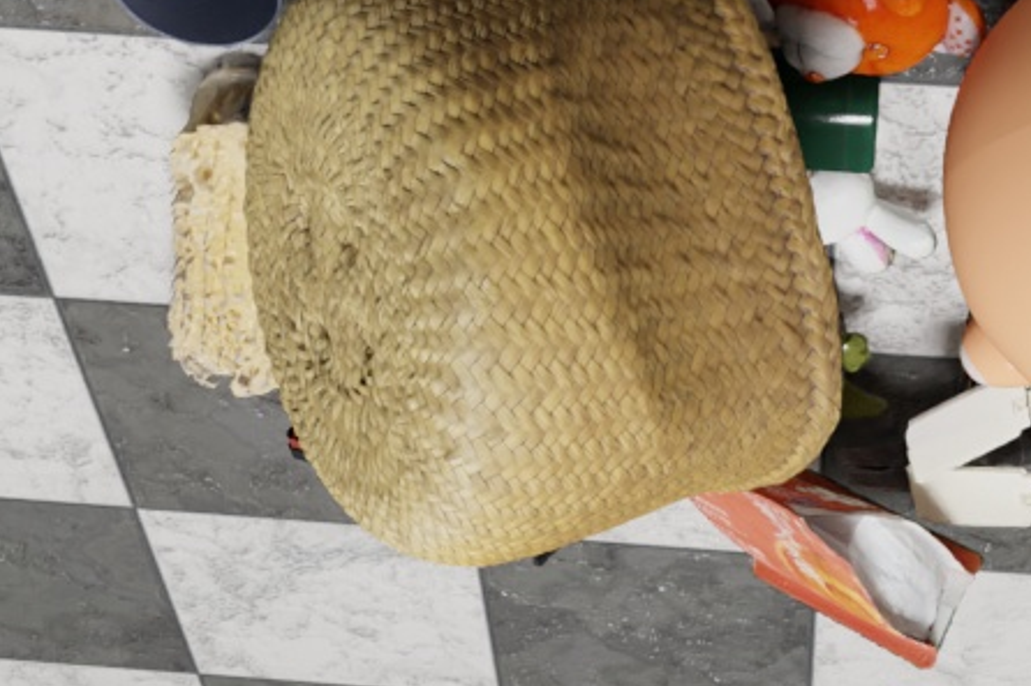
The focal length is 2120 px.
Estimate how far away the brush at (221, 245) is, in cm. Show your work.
Edges: (223, 55), (242, 398)
Actual size parallel to the image plane ≈ 20.4 cm
Size in pixels = sqrt((242 - 223)^2 + (398 - 55)^2) = 344 px
Depth = focal length * actual size / size in pixels = 2120 * 20.4 / 344 = 125.7 cm
